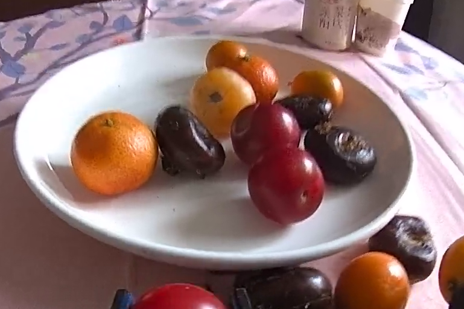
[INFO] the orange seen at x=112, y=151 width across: 4.6cm
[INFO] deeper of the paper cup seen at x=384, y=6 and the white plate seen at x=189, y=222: the paper cup
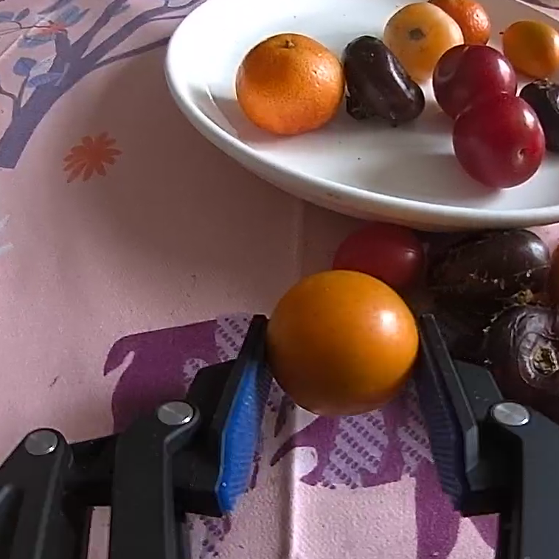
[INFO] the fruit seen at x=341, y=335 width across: 3.6cm
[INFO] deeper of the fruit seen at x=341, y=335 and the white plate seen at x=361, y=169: the white plate
